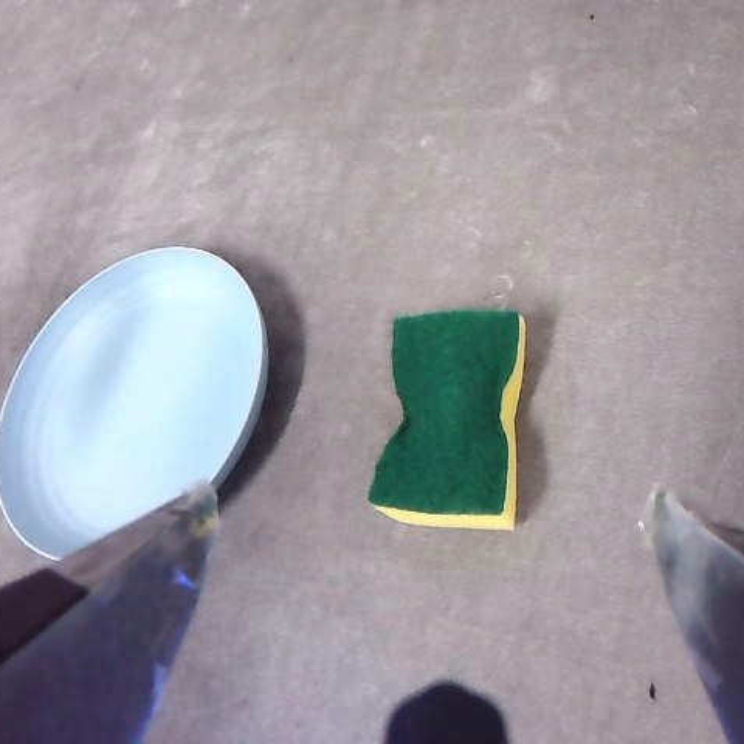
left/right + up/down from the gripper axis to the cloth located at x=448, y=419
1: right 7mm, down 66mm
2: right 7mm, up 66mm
1
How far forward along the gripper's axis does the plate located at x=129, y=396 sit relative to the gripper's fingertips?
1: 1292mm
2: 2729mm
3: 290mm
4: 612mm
3
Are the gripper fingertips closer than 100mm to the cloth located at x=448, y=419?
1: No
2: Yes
1
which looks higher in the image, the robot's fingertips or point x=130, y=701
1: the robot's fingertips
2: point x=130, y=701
1
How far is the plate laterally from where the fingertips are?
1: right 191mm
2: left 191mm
2
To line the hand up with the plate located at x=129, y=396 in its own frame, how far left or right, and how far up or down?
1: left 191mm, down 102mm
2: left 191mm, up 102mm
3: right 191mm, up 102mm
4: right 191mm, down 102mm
1
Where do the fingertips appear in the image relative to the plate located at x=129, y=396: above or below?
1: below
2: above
1
